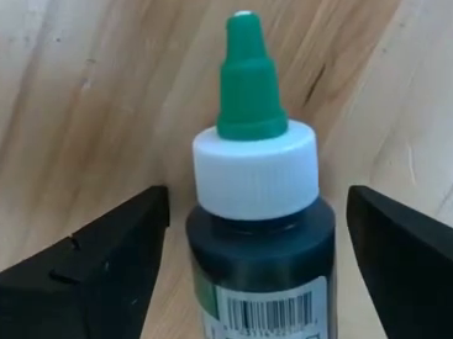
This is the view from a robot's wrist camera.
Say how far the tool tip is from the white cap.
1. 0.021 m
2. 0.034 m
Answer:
2
